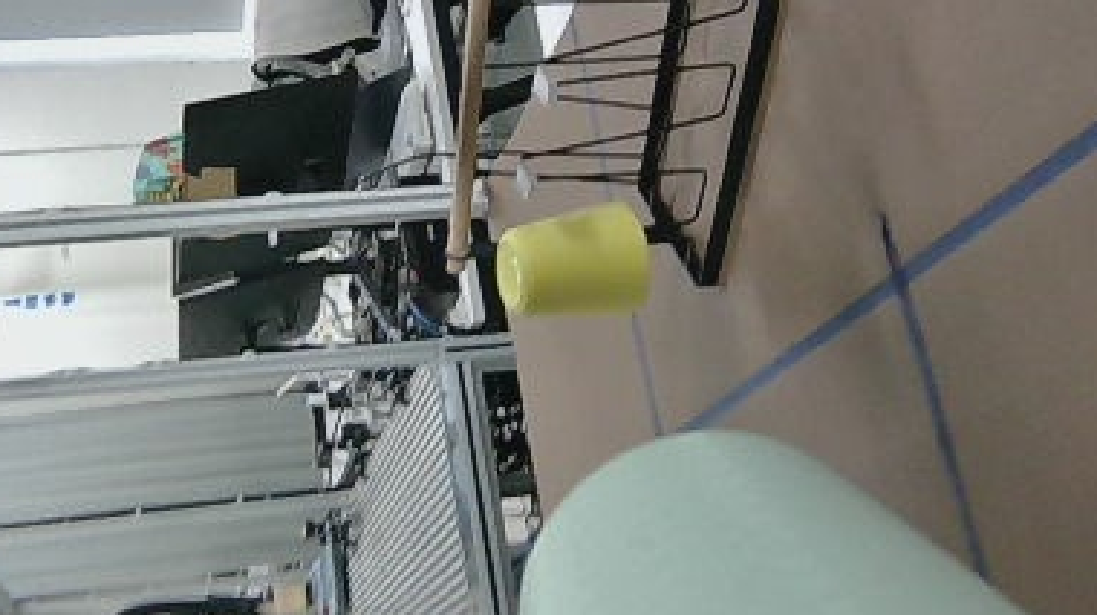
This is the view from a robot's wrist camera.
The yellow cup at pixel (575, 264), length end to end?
That's around 99 millimetres.
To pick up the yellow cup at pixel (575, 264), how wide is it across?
I'd say 67 millimetres.
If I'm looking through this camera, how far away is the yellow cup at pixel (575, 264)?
About 866 millimetres from the camera.
